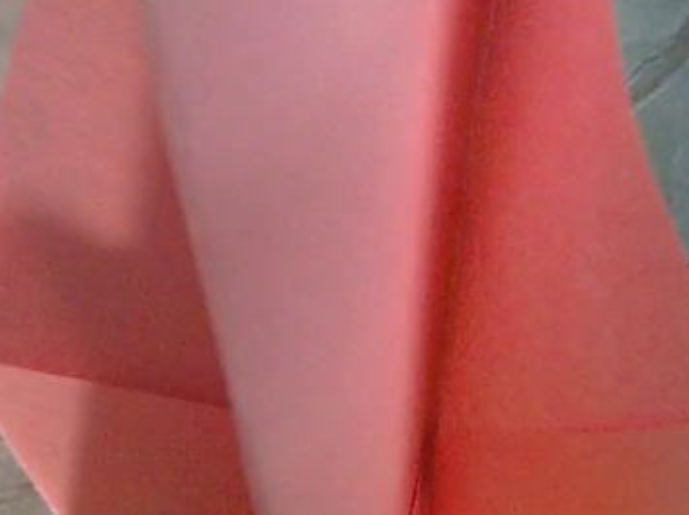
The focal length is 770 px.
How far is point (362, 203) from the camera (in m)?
0.066
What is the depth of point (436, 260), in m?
0.075
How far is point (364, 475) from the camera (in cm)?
6.7
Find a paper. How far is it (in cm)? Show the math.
Pixel: (317, 180)
Endpoints: (3, 432), (677, 239)
Apparent size = √((677 - 3)² + (432 - 239)²) = 701 px
Physical size ≈ 6.0 cm
Distance = focal length × physical size / apparent size = 770 × 6.0 / 701 = 6.6 cm
